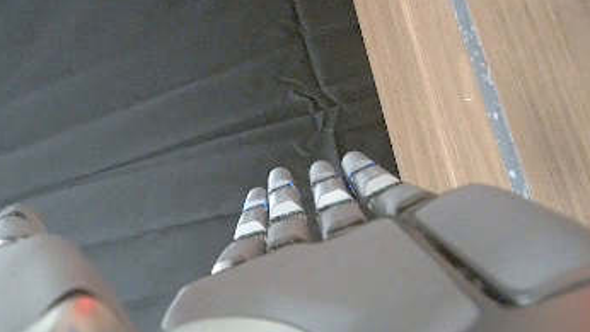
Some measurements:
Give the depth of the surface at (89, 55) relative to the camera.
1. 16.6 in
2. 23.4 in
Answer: 2.
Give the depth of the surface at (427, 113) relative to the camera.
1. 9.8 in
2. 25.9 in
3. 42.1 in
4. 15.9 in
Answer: 4.
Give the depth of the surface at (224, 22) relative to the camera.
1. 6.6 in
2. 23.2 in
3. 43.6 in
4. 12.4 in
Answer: 2.
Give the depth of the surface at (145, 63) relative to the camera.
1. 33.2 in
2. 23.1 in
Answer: 2.
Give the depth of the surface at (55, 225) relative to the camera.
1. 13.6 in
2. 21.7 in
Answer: 2.
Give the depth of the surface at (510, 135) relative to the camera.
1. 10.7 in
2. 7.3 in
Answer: 1.
